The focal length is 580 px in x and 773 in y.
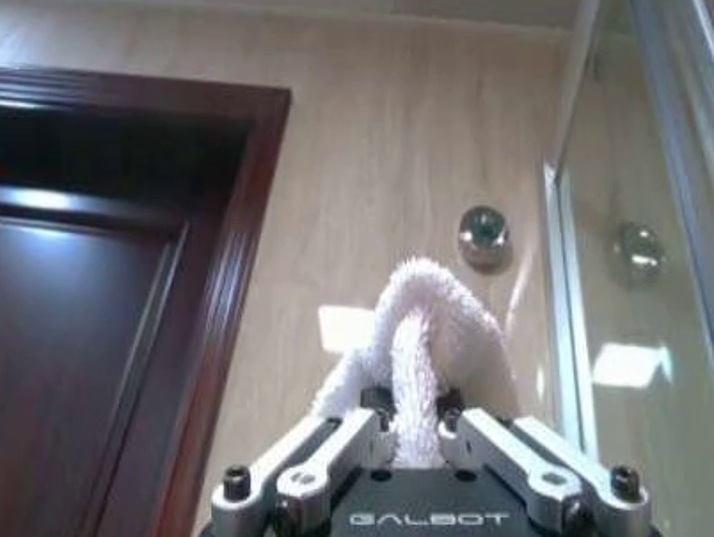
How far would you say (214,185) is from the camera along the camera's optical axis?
4.070 feet

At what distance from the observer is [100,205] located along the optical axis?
4.081 feet

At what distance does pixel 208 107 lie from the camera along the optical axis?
3.916 feet

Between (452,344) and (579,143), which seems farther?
(579,143)

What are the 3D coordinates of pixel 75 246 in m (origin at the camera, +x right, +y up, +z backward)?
(-0.578, 0.037, -1.202)

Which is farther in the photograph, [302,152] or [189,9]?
[189,9]

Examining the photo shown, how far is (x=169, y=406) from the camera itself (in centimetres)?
103.0

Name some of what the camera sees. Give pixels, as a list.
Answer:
- white towel (411, 358)

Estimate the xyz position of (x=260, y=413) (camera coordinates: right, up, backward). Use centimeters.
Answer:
(-14.8, -16.6, -90.8)

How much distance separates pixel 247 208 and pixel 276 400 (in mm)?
300

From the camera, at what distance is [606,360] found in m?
0.833

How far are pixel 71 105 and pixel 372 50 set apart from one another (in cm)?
64.8

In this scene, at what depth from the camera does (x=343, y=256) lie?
3.389ft

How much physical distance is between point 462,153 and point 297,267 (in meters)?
0.377

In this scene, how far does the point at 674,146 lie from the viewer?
0.593 m

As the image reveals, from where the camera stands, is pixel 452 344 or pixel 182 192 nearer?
pixel 452 344

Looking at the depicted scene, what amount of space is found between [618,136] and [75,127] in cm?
106.4

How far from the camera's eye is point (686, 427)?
0.597m
